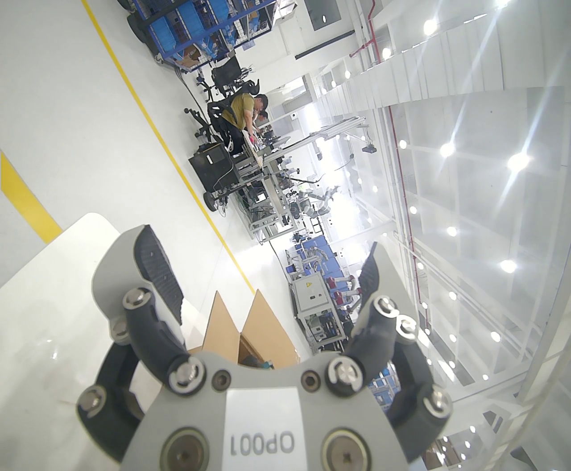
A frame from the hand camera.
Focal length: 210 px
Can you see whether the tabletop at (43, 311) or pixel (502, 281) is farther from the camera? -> pixel (502, 281)
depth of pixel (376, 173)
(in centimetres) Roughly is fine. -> 618
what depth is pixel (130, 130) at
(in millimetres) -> 1640
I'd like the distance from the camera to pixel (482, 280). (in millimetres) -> 4021
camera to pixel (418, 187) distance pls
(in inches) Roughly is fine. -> 191
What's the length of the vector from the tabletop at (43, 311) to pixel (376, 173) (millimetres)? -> 7052
